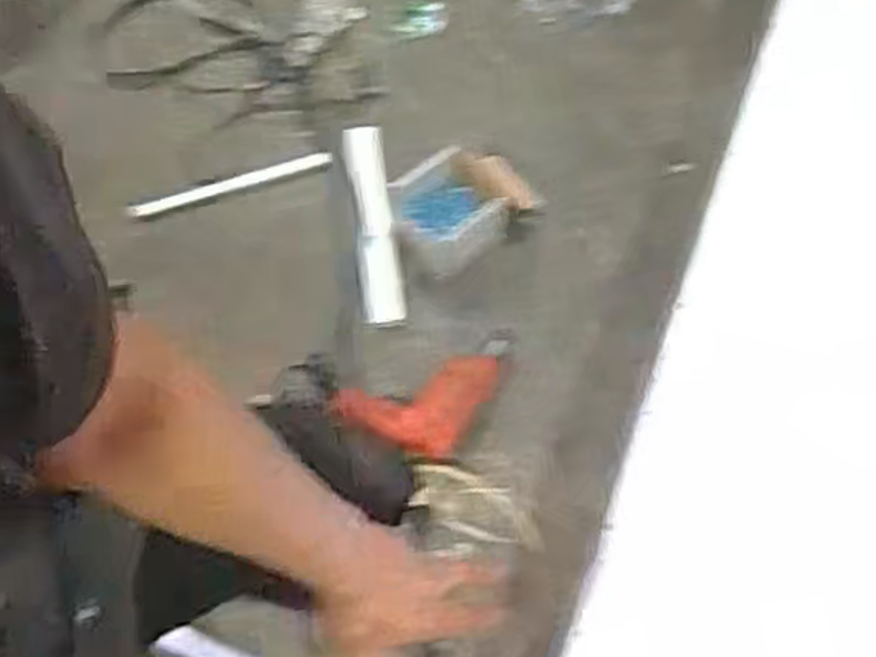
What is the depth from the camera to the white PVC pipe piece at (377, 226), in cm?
153.1
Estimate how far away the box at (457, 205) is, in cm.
153.2
